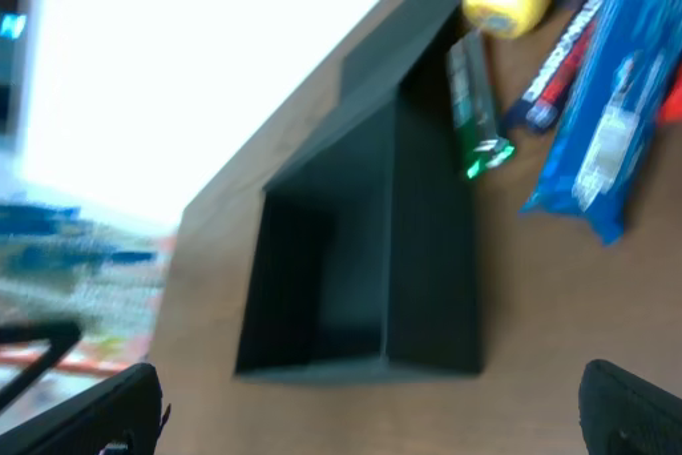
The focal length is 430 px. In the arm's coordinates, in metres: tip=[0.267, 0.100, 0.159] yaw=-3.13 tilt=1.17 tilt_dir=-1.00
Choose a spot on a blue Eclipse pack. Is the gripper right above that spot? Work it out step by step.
Blue Eclipse pack: pixel (644, 27)
Where the gripper would land: (664, 427)
Offset right in the image ≈ 0.054 m (measured in the arm's xy plane; from this camera angle, the point appears left of the landing spot)
Offset up in the image ≈ 0.177 m
Image right, in the arm's axes = (cos(yaw), sin(yaw)) = (cos(-3.13), sin(-3.13)) = (-1.000, -0.012)
Image up, in the arm's axes = (-sin(yaw), cos(yaw)) = (0.012, -1.000)
Move = offset right × image right + offset up × image up = 0.054 × (-1.000, -0.012) + 0.177 × (0.012, -1.000) = (-0.052, -0.178) m
New position = tip + move = (0.267, 0.100) + (-0.052, -0.178) = (0.215, -0.078) m
Length of the move = √((-0.052)² + (-0.178)²) = 0.185 m
Lined up (within 0.02 m)? 0.185 ≥ 0.02, so no
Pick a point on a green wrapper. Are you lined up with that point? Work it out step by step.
Green wrapper: pixel (488, 148)
Where the gripper would land: (664, 427)
Offset right in the image ≈ -0.055 m
Offset up in the image ≈ 0.179 m
Image right, in the arm's axes = (cos(yaw), sin(yaw)) = (cos(-3.13), sin(-3.13)) = (-1.000, -0.012)
Image up, in the arm's axes = (-sin(yaw), cos(yaw)) = (0.012, -1.000)
Move = offset right × image right + offset up × image up = -0.055 × (-1.000, -0.012) + 0.179 × (0.012, -1.000) = (0.057, -0.178) m
New position = tip + move = (0.267, 0.100) + (0.057, -0.178) = (0.324, -0.078) m
Length of the move = √(0.057² + (-0.178)²) = 0.187 m
Lined up (within 0.02 m)? 0.187 ≥ 0.02, so no
